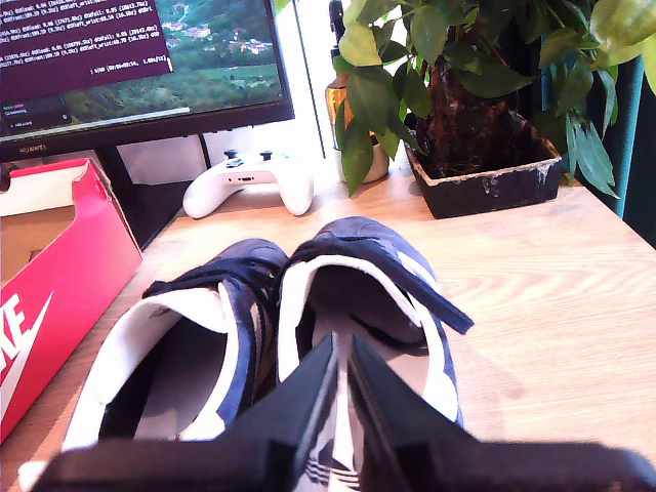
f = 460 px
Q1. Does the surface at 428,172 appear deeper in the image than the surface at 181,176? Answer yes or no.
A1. No.

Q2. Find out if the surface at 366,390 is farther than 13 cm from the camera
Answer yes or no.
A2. No.

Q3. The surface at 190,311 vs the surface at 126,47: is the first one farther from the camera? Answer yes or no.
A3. No.

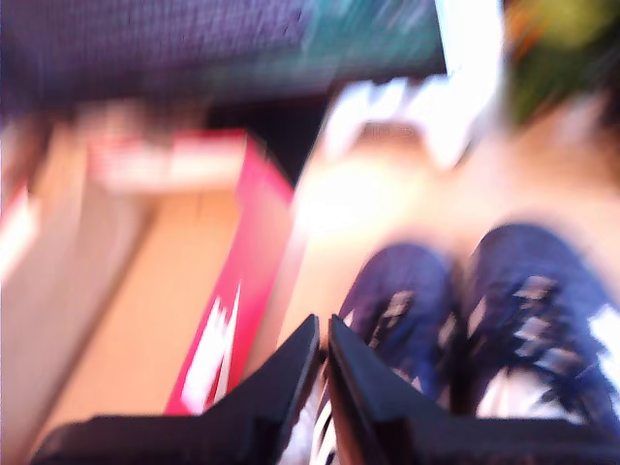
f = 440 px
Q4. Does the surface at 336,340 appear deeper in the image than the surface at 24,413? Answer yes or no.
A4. No.

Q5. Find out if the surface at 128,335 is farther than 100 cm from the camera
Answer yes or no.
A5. No.

